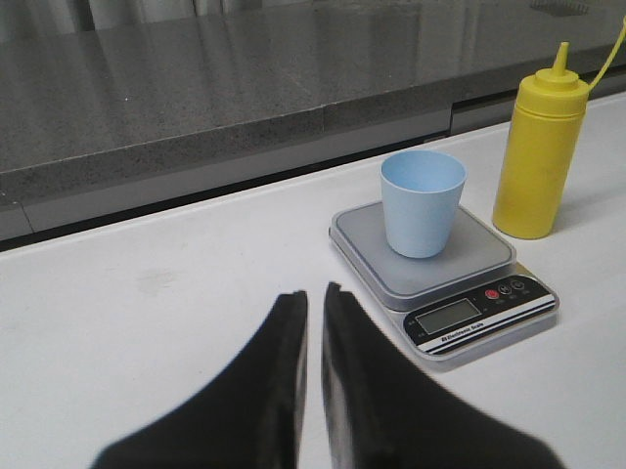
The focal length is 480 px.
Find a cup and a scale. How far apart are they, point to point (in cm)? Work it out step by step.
Cup: pixel (423, 181), depth ~ 45.9 cm
Scale: pixel (462, 298), depth ~ 43.2 cm
Difference in the image plane ~ 11.1 cm
Depth difference = 45.9 - 43.2 = 2.7 cm
Total distance = sqrt(difference in the image plane**2 + depth difference**2) = sqrt(11.1**2 + 2.7**2) = 11.4 cm
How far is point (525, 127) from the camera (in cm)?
46.5
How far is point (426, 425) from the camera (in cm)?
6.2
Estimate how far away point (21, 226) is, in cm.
56.3
